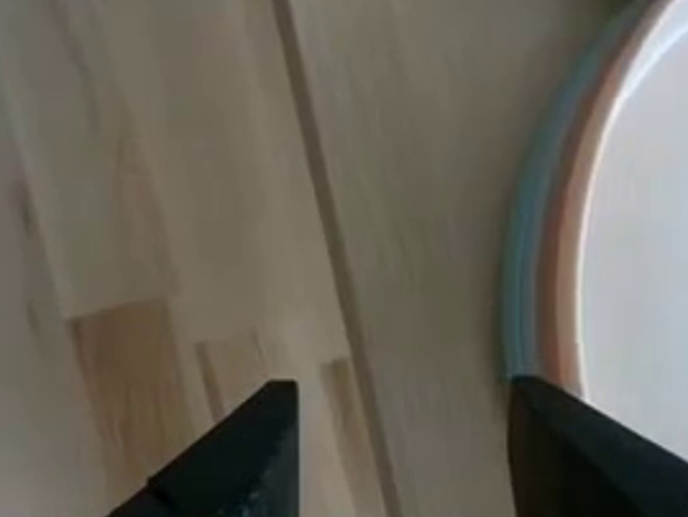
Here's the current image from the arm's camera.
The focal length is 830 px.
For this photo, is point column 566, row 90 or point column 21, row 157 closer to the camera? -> Point column 566, row 90.
